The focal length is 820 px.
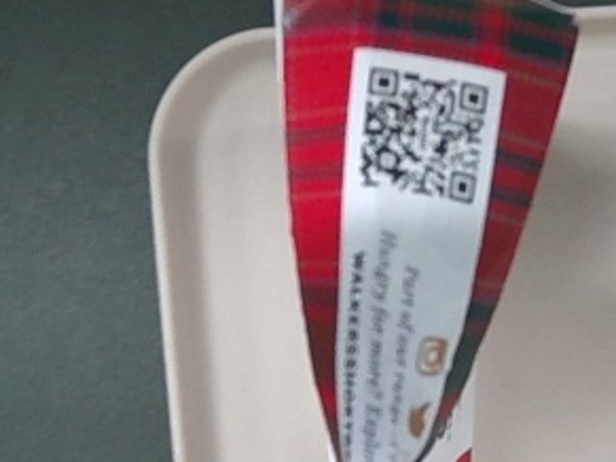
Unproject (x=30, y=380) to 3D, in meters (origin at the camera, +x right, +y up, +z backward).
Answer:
(-0.078, -0.043, -0.249)

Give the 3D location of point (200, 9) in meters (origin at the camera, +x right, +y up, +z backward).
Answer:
(-0.030, 0.062, -0.242)

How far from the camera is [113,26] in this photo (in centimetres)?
24.6

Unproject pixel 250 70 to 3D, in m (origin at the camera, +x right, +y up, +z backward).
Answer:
(-0.015, 0.045, -0.238)

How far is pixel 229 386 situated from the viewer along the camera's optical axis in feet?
0.788

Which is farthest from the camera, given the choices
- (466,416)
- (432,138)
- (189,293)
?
(189,293)

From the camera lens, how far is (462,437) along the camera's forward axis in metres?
0.163

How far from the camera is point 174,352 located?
234mm

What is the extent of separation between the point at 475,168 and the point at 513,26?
0.060 feet

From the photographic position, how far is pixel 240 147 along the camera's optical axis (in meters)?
0.240

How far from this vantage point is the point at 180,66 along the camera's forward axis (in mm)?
243

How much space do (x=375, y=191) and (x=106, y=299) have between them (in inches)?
6.29

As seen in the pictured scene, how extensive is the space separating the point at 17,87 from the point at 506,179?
0.604ft

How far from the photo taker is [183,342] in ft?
0.775

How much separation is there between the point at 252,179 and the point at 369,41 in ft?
0.458

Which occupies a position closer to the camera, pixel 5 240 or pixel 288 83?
pixel 288 83

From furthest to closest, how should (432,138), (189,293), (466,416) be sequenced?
(189,293) > (466,416) > (432,138)

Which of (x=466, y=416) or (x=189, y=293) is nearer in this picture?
(x=466, y=416)

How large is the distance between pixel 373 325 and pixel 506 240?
20mm

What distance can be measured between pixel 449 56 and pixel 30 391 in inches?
7.45

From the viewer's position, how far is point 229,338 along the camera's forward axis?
9.46 inches

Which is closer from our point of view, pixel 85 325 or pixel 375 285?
pixel 375 285

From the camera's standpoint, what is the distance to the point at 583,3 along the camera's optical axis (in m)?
0.228
